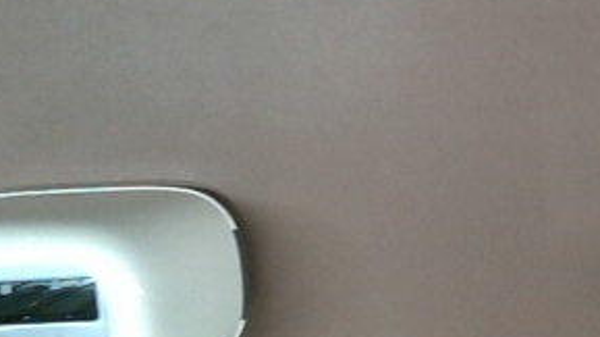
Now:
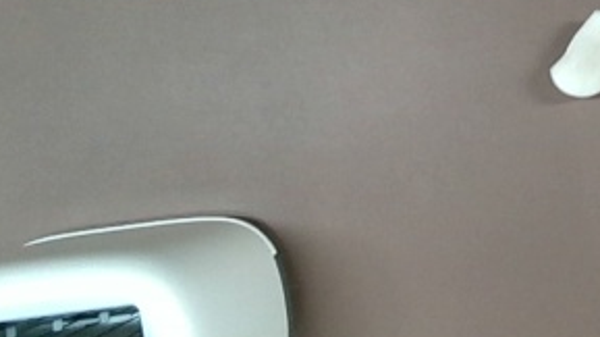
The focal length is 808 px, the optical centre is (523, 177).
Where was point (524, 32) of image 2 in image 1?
[502, 27]
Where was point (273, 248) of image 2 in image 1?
[232, 223]
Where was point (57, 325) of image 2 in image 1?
[4, 289]
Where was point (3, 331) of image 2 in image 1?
out of view
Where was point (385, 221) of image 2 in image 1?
[347, 204]
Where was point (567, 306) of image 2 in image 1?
[523, 301]
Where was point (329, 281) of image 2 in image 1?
[286, 259]
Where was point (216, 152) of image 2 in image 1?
[180, 121]
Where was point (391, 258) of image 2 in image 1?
[351, 241]
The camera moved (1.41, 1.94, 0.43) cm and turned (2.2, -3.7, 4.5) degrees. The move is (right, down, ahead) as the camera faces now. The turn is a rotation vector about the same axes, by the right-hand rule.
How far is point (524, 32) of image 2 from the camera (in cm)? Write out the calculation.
Same point in image 1: (502, 27)
Lens distortion: small
With the camera's turn undone = (502, 27) rotated by (-2.2, 3.7, -4.5) degrees = (544, 59)
Shift in y = 59 - 32 = 27 px
Pixels from centre = 59 - 177 = -118 px
Depth = (focal length * move down - pixels from centre * move ahead) / shift = (808 * 1.94 - (-118) * 0.43) / 27 = (1567.52 - (-50.74)) / 27 = 1618.26 / 27 = 59.9 cm
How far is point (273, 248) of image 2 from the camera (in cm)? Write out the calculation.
Same point in image 1: (232, 223)
Lens distortion: small
With the camera's turn undone = (232, 223) rotated by (-2.2, 3.7, -4.5) degrees = (294, 273)
Shift in y = 273 - 248 = 25 px
Pixels from centre = 273 - 177 = 96 px
Depth = (focal length * move down - pixels from centre * move ahead) / shift = (808 * 1.94 - 96 * 0.43) / 25 = (1567.52 - 41.28) / 25 = 1526.24 / 25 = 61.0 cm
